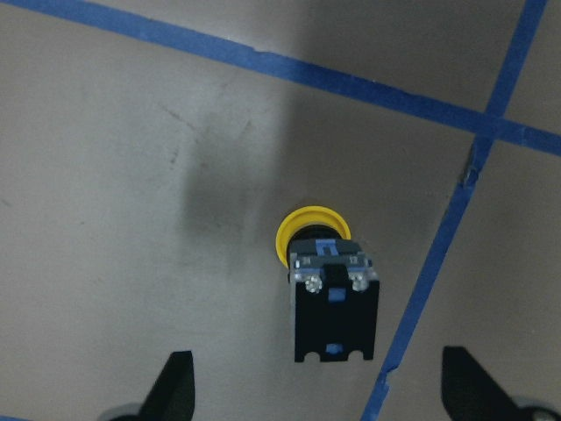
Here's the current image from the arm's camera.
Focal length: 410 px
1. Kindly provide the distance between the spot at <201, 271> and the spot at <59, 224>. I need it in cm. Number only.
7.6
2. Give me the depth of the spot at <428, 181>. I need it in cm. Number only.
20.9
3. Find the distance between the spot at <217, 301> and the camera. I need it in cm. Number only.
22.5
